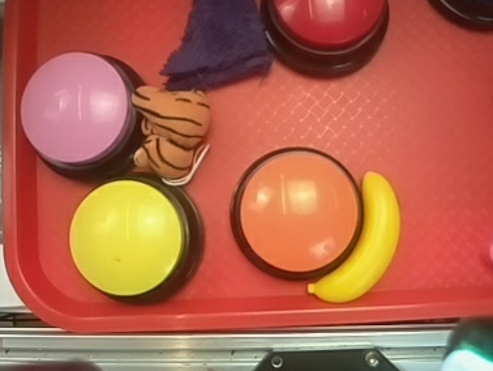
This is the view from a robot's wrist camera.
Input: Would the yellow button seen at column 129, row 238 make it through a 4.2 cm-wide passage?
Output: no
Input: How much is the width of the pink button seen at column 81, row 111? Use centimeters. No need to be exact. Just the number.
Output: 7
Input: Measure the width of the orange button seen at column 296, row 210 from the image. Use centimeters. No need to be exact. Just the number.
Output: 8
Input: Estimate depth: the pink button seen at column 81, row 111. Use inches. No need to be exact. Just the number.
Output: 10
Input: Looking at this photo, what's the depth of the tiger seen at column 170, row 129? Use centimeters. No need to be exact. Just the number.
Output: 26
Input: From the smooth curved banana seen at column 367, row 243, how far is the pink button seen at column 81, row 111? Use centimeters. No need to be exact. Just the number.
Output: 19
